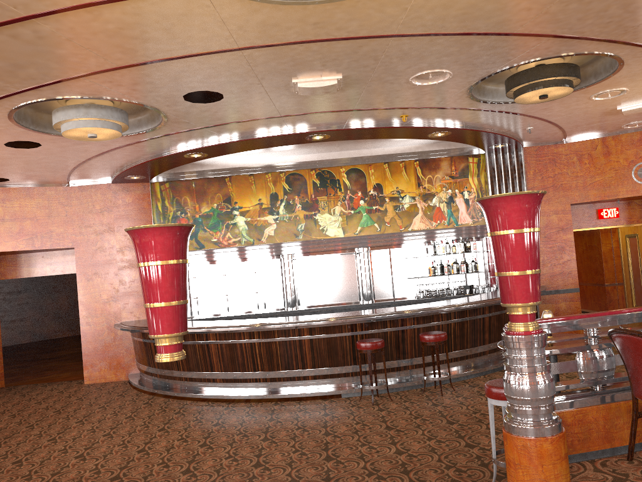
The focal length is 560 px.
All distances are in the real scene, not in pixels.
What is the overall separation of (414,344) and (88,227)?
6.23 meters

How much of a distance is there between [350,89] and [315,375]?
3.69 m

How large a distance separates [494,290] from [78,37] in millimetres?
7482

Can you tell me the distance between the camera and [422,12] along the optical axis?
4.29m

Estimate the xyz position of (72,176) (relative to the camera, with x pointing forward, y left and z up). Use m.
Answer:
(9.37, 4.19, 1.22)

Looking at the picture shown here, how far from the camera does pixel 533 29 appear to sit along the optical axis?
4.82 meters

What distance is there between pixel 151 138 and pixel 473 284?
252 inches

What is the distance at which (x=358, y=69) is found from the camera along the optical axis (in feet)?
17.8

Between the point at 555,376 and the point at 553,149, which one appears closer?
the point at 555,376

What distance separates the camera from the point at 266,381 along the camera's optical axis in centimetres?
751

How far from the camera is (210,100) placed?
6857mm

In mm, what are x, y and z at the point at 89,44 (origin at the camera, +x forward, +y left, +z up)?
(4342, 1804, 1595)

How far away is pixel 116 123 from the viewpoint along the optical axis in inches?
245

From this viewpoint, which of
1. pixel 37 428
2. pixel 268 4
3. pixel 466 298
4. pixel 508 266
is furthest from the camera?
pixel 466 298

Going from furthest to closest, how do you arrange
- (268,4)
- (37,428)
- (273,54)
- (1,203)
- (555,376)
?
(1,203), (37,428), (273,54), (555,376), (268,4)

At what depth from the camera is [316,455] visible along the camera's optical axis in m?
5.09

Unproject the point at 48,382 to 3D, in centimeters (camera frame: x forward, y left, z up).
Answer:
(1077, 528, -259)

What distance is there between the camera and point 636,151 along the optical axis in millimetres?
9605

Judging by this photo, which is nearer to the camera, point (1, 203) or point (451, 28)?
point (451, 28)

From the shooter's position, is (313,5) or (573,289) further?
(573,289)

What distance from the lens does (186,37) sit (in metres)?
4.37

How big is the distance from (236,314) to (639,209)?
7825 millimetres

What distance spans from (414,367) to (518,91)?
373 cm
